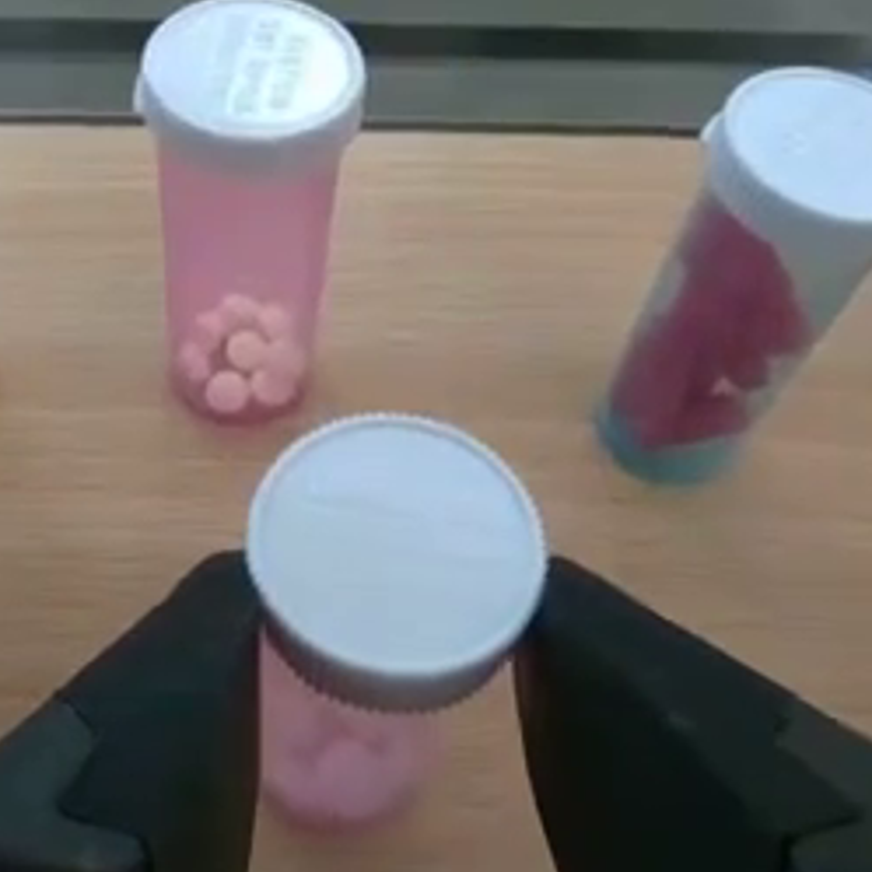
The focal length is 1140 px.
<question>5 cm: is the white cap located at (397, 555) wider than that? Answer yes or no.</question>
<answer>No.</answer>
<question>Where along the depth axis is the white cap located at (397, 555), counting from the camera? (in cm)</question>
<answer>9.4</answer>
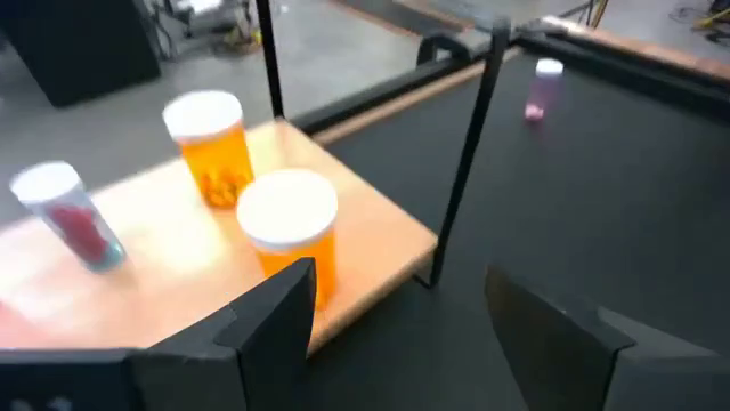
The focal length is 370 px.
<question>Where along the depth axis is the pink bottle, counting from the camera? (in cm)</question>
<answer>38.9</answer>
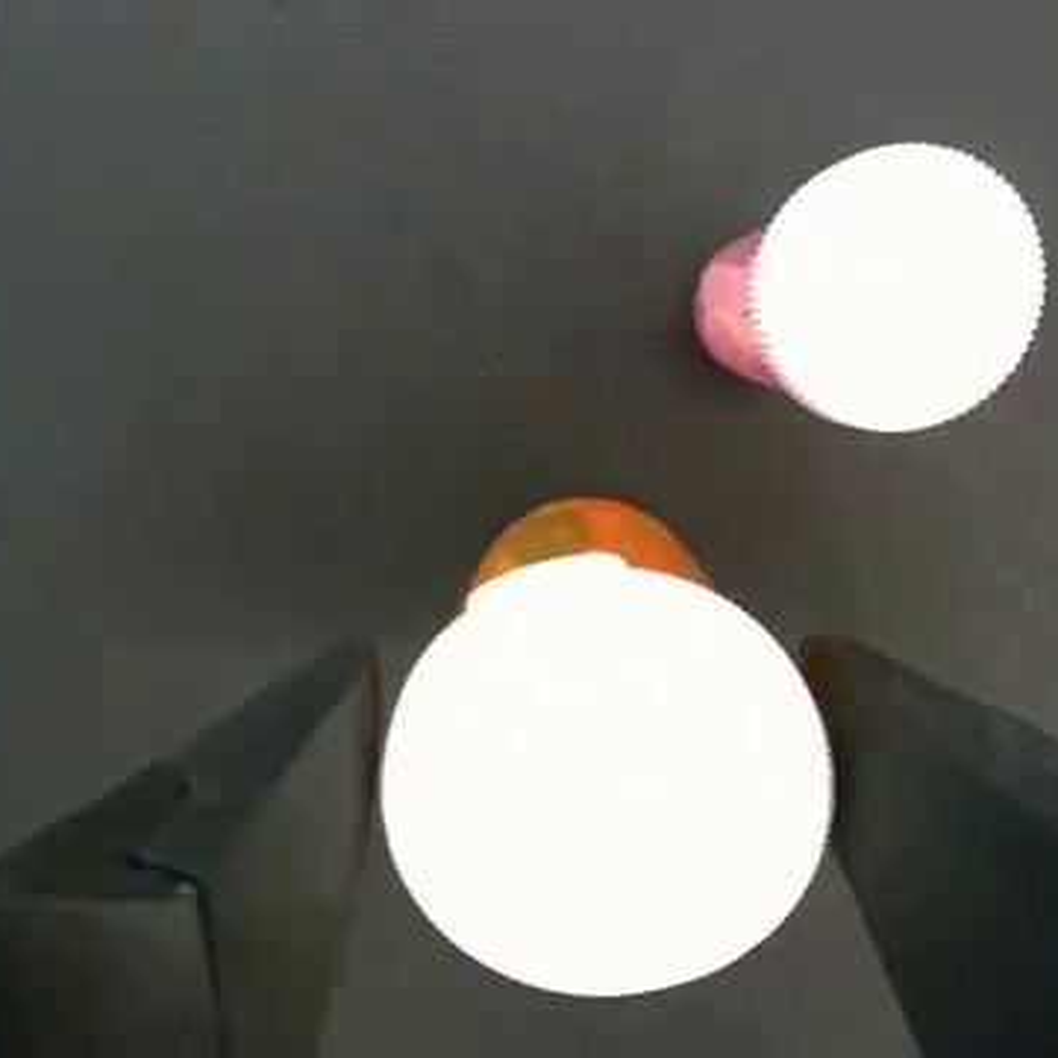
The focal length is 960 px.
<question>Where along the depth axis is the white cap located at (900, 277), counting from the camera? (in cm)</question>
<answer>9.0</answer>
